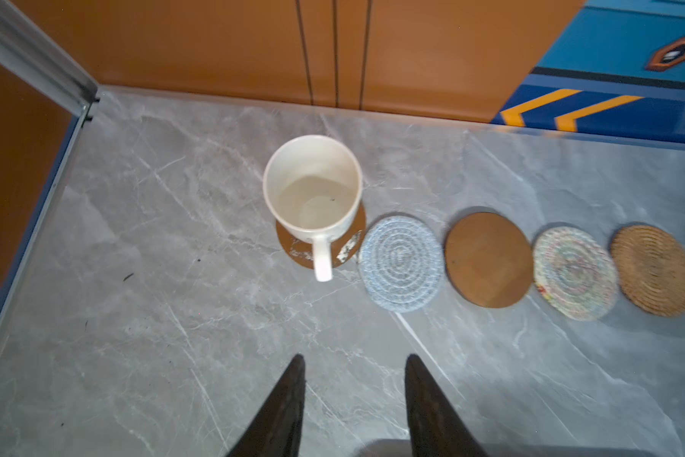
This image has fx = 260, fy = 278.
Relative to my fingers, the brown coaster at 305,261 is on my left.
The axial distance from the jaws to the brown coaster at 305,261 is 188mm.
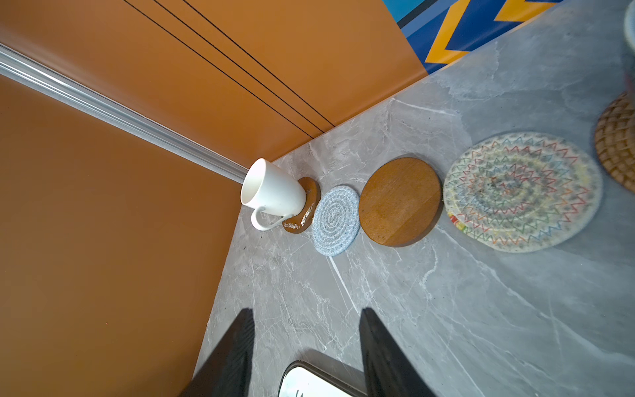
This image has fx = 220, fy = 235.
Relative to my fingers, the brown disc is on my right.
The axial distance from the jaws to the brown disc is 176mm.
